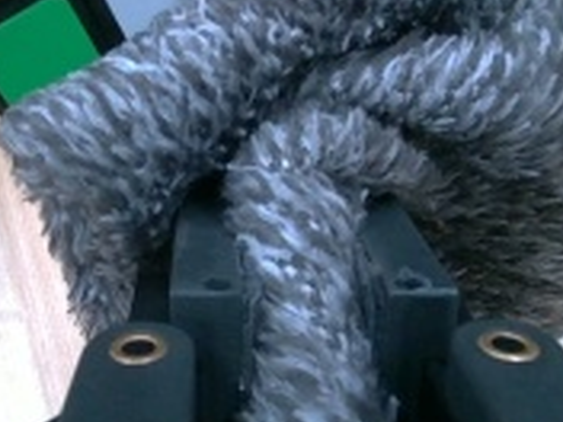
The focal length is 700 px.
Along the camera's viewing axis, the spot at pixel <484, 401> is 64 mm out.
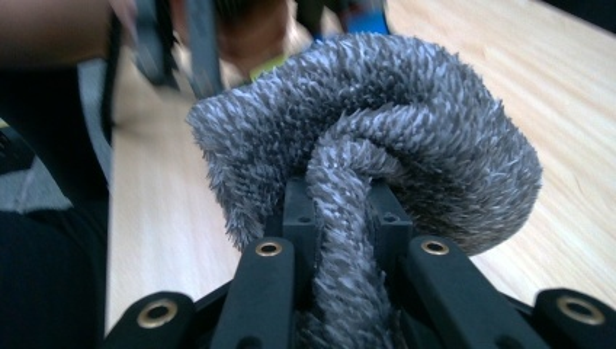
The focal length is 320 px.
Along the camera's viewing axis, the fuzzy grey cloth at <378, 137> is 85 mm out.
